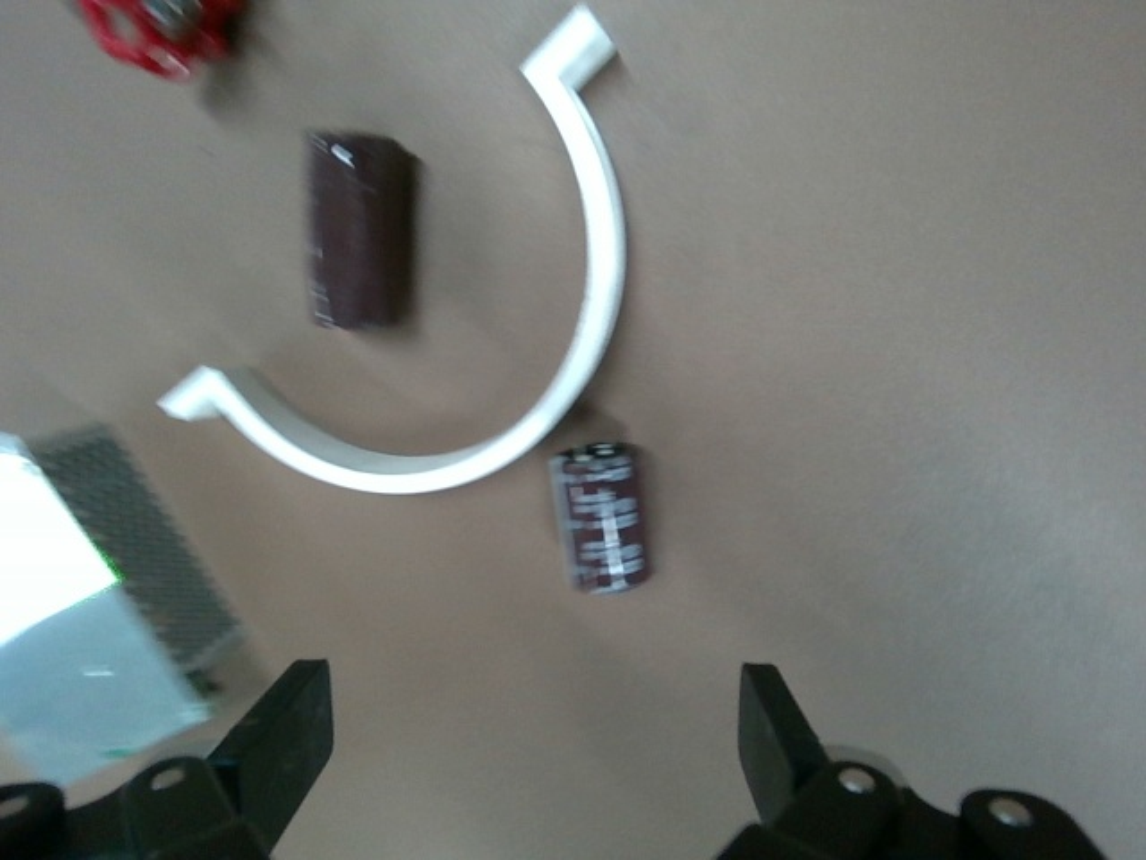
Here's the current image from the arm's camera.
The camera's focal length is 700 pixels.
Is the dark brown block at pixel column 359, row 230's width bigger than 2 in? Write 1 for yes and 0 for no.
0
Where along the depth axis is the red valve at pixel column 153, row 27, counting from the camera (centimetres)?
The camera is 20.8 cm from the red valve at pixel column 153, row 27.
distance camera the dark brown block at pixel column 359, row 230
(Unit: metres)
It's 0.222 m away.
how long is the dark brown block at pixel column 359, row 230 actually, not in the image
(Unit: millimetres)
61 mm, roughly.
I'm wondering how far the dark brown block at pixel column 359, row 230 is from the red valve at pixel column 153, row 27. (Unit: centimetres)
Close to 8.3 cm.
